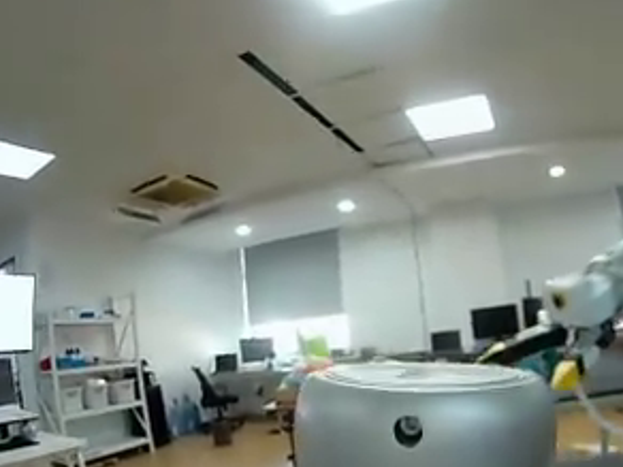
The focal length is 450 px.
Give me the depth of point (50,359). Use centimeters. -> 375.3
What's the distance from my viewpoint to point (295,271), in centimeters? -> 563.3
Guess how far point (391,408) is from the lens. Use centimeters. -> 6.8
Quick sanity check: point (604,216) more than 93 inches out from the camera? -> Yes.
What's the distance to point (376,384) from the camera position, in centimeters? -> 7.3
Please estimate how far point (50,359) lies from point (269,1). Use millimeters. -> 3639
